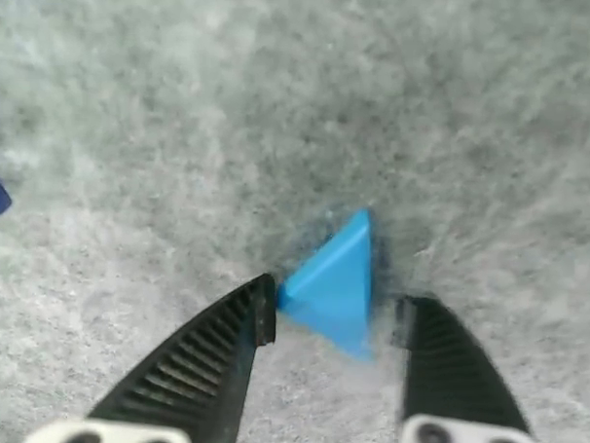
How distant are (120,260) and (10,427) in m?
0.133

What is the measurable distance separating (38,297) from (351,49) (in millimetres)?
119

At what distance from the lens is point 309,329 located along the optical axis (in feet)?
0.418

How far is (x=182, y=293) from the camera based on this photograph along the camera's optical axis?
126mm

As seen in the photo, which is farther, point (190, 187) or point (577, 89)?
point (190, 187)

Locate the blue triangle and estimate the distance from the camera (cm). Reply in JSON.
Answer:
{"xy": [332, 282], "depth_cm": 10.3}

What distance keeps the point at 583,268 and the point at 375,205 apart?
50mm

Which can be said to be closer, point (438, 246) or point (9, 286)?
point (438, 246)

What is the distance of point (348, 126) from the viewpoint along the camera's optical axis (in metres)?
0.089

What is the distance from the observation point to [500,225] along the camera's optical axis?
0.098 metres

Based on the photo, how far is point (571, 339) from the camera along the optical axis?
115mm

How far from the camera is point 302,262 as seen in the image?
0.111 m

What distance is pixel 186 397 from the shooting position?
0.086m

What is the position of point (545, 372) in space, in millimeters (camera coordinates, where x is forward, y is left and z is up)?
(123, -69, -42)

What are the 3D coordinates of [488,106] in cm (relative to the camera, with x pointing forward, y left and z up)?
(8.3, -3.6, 2.2)

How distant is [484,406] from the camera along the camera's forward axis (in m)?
0.082

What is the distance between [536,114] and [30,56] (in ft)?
0.331

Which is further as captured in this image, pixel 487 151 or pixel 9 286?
pixel 9 286
